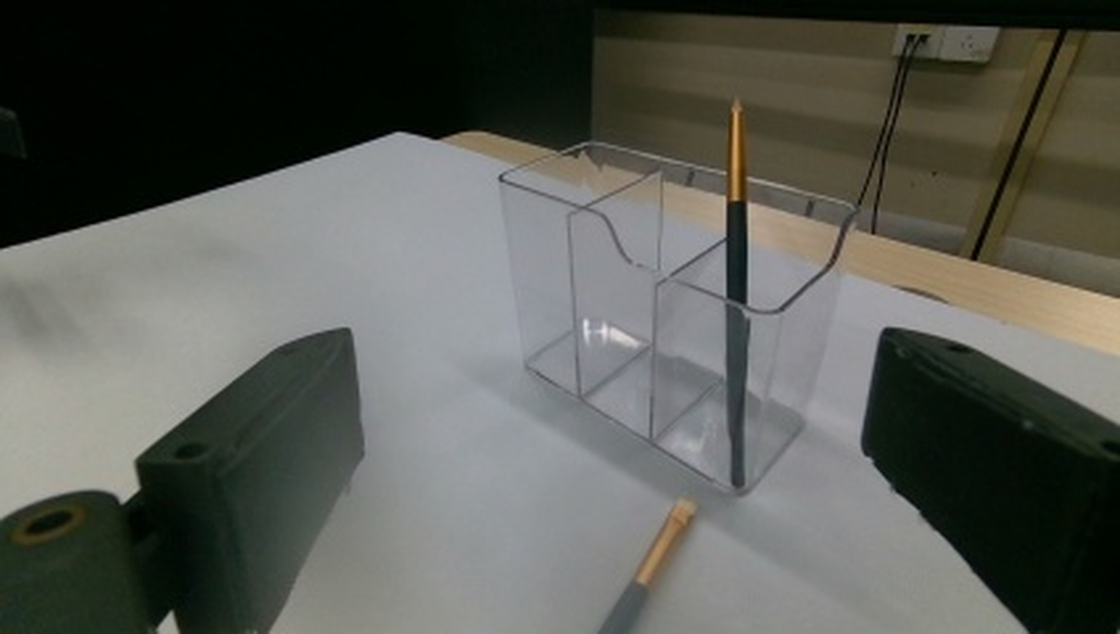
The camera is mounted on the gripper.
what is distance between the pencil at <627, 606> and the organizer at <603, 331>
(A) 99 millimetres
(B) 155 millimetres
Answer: (A)
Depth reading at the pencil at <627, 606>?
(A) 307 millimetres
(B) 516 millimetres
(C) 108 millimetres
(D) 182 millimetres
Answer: (D)
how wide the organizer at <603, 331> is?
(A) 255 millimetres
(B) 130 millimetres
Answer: (B)
